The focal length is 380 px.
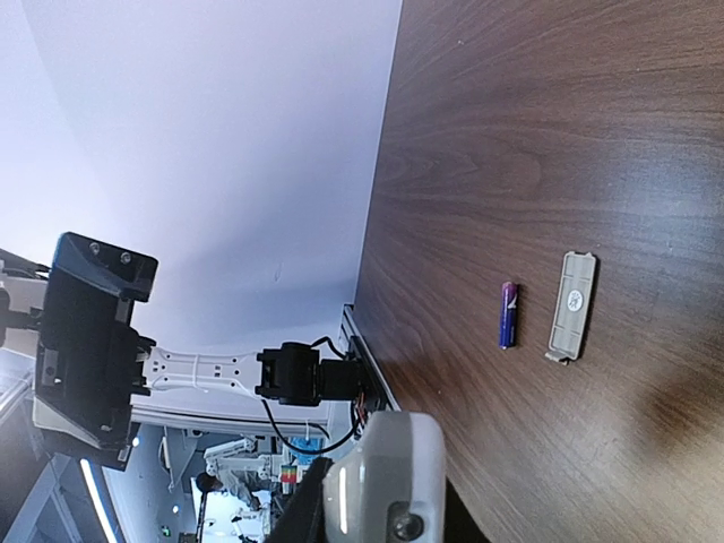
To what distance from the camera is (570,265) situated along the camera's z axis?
0.193 m

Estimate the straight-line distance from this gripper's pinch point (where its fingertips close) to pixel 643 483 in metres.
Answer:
0.133

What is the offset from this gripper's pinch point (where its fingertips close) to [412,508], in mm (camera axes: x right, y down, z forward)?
(5, -17, -40)

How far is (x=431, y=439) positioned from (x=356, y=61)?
0.688m

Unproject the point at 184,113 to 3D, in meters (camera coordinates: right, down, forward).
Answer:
(-0.323, -0.275, 0.590)

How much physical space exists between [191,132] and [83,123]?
23.2 centimetres

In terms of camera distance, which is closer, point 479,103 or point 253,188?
point 479,103

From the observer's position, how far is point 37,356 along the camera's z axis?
168 mm

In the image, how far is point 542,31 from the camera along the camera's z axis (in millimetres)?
218

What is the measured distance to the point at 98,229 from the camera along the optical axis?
1.982 feet

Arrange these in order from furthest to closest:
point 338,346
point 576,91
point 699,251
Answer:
point 338,346, point 576,91, point 699,251

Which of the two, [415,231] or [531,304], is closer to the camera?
[531,304]

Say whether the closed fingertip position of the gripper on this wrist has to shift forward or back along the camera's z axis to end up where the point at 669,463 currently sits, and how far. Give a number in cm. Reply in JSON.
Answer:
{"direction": "forward", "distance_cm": 2.1}

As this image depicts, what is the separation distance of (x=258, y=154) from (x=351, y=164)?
166 mm

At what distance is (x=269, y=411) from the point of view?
29.44 inches

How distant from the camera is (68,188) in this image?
0.570 metres

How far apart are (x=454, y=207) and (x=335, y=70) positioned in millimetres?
425

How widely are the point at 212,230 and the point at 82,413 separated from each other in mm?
521

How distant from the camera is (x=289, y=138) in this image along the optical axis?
2.089ft

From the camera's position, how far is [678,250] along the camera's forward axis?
127mm

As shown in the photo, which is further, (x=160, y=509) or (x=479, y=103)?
(x=160, y=509)

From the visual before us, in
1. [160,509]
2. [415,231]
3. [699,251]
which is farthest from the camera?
[160,509]

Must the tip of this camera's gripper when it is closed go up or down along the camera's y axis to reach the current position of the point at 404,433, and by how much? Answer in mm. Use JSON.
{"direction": "up", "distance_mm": 27}

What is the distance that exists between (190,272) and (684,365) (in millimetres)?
716

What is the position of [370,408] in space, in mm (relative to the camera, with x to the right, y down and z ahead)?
(4, 190, 499)

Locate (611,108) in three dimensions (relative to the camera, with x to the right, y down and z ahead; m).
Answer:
(0.131, -0.086, 0.165)

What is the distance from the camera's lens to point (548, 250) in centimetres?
21.6
